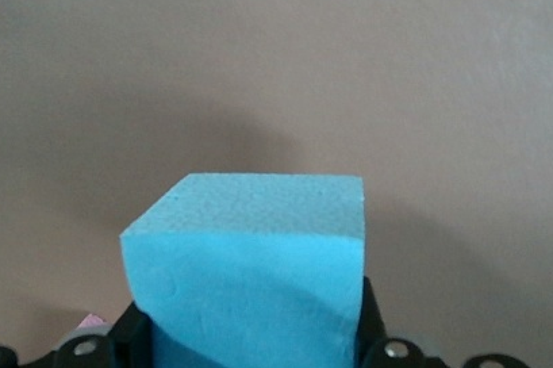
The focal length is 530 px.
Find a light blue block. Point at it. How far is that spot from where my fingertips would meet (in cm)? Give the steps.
Where the fingertips would meet: pixel (259, 319), depth ≈ 16.4 cm
Light blue block: pixel (244, 263), depth ≈ 12.6 cm
Ahead = object depth - fingertip depth = 12.6 - 16.4 = -3.8 cm
Right of the fingertips ≈ -0.1 cm
Down from the fingertips ≈ -2.8 cm
Straight-line distance = √(ahead² + right² + down²) = √((-3.8)² + (-0.1)² + (-2.8)²) = 4.7 cm
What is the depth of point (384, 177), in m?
0.24
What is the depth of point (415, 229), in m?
0.24
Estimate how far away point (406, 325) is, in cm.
24.7
